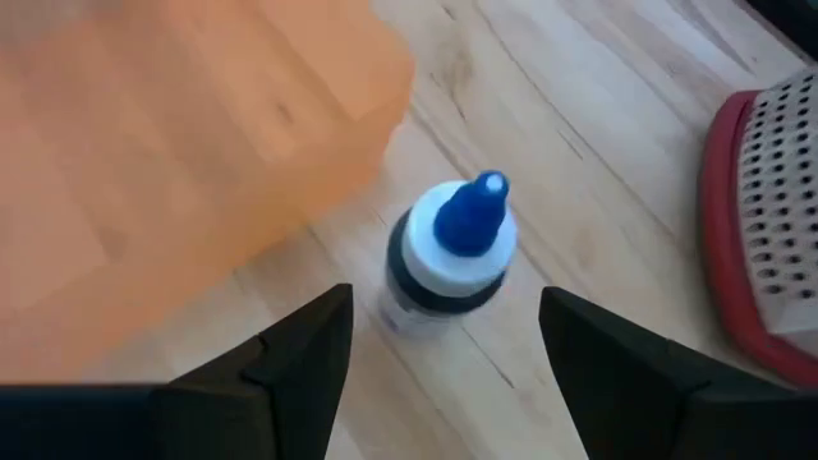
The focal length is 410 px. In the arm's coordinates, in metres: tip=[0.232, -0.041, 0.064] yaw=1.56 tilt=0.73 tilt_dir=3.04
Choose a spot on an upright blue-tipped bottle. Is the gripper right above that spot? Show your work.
Upright blue-tipped bottle: pixel (447, 249)
Where the gripper would land: (448, 303)
Gap right in the image ≈ -0.002 m
Gap up in the image ≈ 0.010 m
Image right, in the arm's axes = (cos(yaw), sin(yaw)) = (cos(1.56), sin(1.56)) = (0.011, 1.000)
Image up, in the arm's axes = (-sin(yaw), cos(yaw)) = (-1.000, 0.011)
Move = gap right × image right + gap up × image up = -0.002 × (0.011, 1.000) + 0.010 × (-1.000, 0.011) = (-0.010, -0.002) m
New position = tip + move = (0.232, -0.041) + (-0.010, -0.002) = (0.222, -0.043) m
Length of the move = √((-0.010)² + (-0.002)²) = 0.010 m
Lined up (within 0.02 m)? 0.010 < 0.02, so yes
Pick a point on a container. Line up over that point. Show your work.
Container: pixel (166, 141)
Where the gripper would land: (448, 303)
Gap right in the image ≈ -0.124 m
Gap up in the image ≈ 0.092 m
Image right, in the arm's axes = (cos(yaw), sin(yaw)) = (cos(1.56), sin(1.56)) = (0.011, 1.000)
Image up, in the arm's axes = (-sin(yaw), cos(yaw)) = (-1.000, 0.011)
Move = gap right × image right + gap up × image up = -0.124 × (0.011, 1.000) + 0.092 × (-1.000, 0.011) = (-0.093, -0.123) m
New position = tip + move = (0.232, -0.041) + (-0.093, -0.123) = (0.139, -0.164) m
Length of the move = √((-0.093)² + (-0.123)²) = 0.154 m
Already lined up (within 0.02 m)? 0.154 ≥ 0.02, so no
